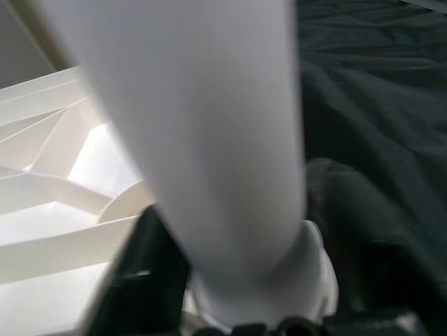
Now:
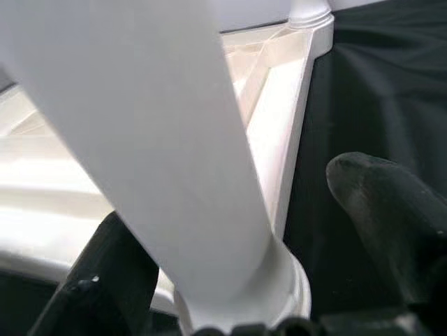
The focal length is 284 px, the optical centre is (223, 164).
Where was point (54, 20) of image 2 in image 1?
out of view
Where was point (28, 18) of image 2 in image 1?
out of view
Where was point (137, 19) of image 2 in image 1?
out of view
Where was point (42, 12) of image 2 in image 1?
out of view
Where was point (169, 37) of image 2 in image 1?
out of view
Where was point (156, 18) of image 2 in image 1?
out of view
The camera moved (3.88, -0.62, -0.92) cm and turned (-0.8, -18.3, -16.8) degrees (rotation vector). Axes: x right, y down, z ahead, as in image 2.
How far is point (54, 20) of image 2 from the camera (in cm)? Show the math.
Match in image 1: out of view, so can't triangulate
Depth ≈ 4.7 cm
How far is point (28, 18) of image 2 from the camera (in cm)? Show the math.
Match in image 1: out of view, so can't triangulate
Depth ≈ 4.6 cm
